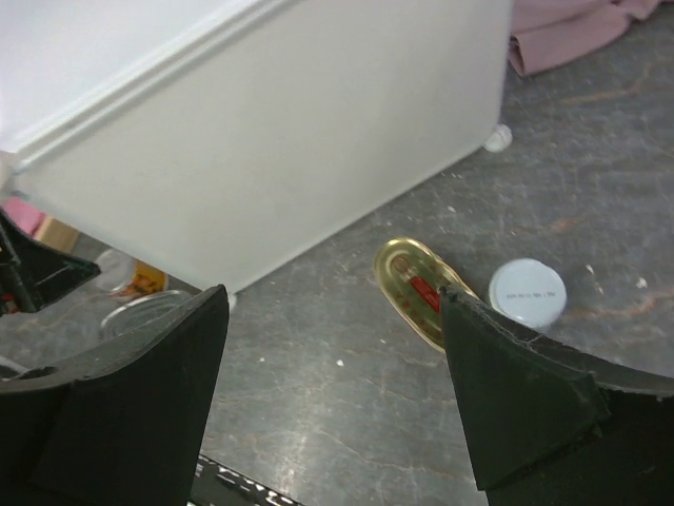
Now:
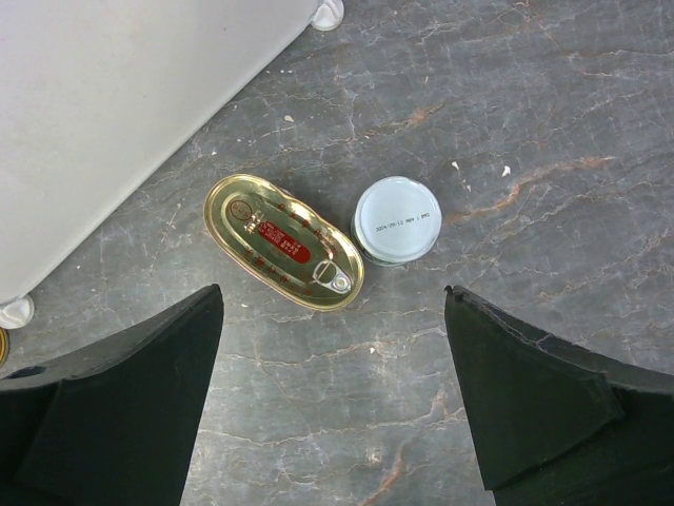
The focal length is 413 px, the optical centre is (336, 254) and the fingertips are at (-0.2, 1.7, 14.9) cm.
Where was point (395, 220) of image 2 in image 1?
[524, 292]
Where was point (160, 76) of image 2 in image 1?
[371, 163]
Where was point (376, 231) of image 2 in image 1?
[506, 298]
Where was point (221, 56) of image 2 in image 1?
[413, 157]
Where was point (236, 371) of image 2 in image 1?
[363, 392]
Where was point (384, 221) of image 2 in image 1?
[515, 291]
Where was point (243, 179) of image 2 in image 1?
[409, 242]
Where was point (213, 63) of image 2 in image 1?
[406, 161]
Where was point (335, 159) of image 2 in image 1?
[482, 245]
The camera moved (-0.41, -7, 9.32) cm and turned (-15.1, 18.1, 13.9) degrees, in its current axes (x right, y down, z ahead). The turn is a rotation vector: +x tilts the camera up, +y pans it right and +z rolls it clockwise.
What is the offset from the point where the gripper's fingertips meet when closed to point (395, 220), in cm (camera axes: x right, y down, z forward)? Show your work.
Same point in image 1: (524, 292)
Lens distortion: small
Without the rotation = (524, 292) rotated by (15.1, -18.1, -13.9) degrees = (375, 155)
Parallax in y = 155 − 220 = -65 px
Pixels from centre = 155 − 254 = -99 px
Depth = (focal length × move down − pixels from centre × move ahead) / parallax = (413 × (-7) − (-99) × 9.32) / (-65) = (-2891 − (-922.68)) / (-65) = -1968.32 / (-65) = 30.3 cm
Right of the camera = (x − centre x) × depth / focal length = (395 − 336) × 30.3 / 413 = 4.3 cm
Down from the camera = (y − centre y) × depth / focal length = (220 − 254) × 30.3 / 413 = -2.5 cm
From the fingertips = (right, down, depth) − fingertips = (4.3, -2.5, 30.3) − (-0.2, 1.7, 14.9) = (4.5, -4.2, 15.4) cm
Between the fingers? no
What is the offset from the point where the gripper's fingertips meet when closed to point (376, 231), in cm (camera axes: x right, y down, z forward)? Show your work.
Same point in image 1: (506, 298)
Lens distortion: small
Without the rotation = (506, 298) rotated by (15.1, -18.1, -13.9) degrees = (361, 165)
Parallax in y = 165 − 231 = -66 px
Pixels from centre = 165 − 254 = -89 px
Depth = (focal length × move down − pixels from centre × move ahead) / parallax = (413 × (-7) − (-89) × 9.32) / (-66) = (-2891 − (-829.48)) / (-66) = -2061.52 / (-66) = 31.2 cm
Right of the camera = (x − centre x) × depth / focal length = (376 − 336) × 31.2 / 413 = 3.0 cm
Down from the camera = (y − centre y) × depth / focal length = (231 − 254) × 31.2 / 413 = -1.7 cm
From the fingertips = (right, down, depth) − fingertips = (3.0, -1.7, 31.2) − (-0.2, 1.7, 14.9) = (3.2, -3.4, 16.3) cm
Between the fingers? no
